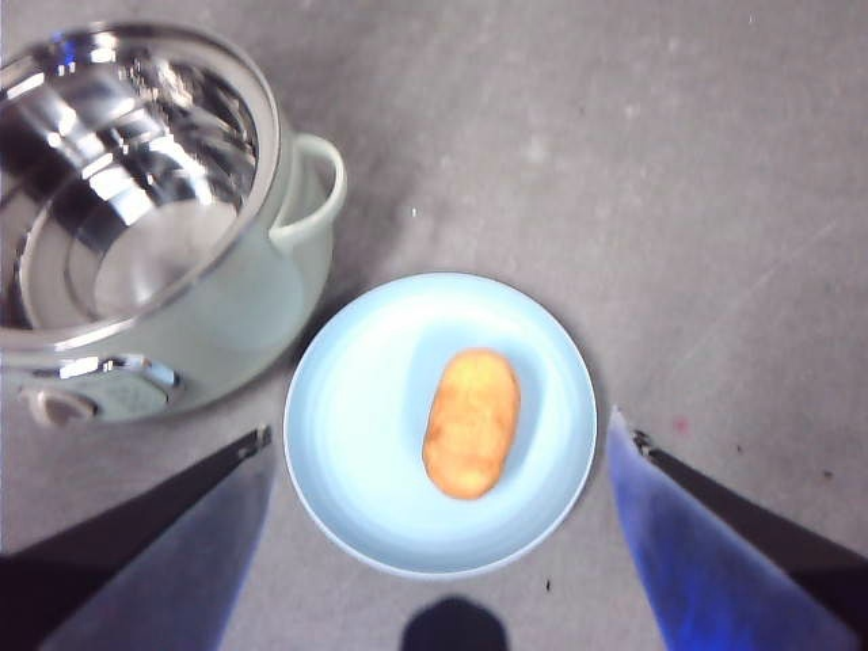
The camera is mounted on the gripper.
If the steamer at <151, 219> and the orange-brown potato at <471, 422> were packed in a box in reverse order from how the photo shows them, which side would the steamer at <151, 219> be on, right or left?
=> right
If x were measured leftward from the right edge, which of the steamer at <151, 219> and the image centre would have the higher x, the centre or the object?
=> the object
